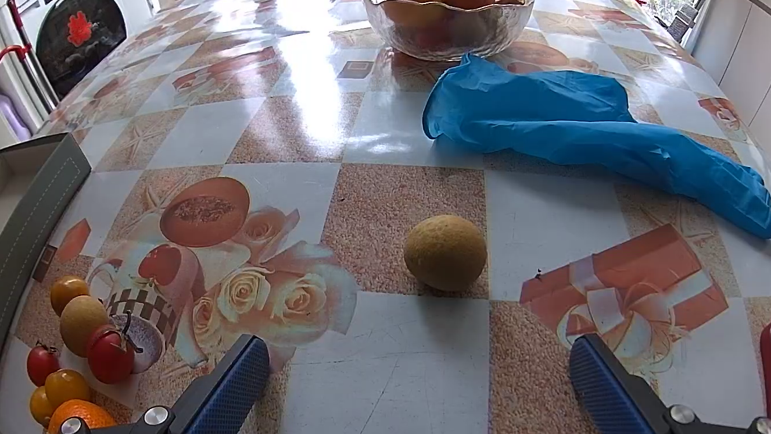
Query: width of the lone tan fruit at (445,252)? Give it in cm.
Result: Something like 2.7cm.
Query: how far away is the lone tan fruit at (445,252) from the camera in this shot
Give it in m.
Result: It's 0.112m away.
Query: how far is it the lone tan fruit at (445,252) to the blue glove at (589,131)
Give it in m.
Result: approx 0.092m
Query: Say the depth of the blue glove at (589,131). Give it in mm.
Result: Approximately 143mm.
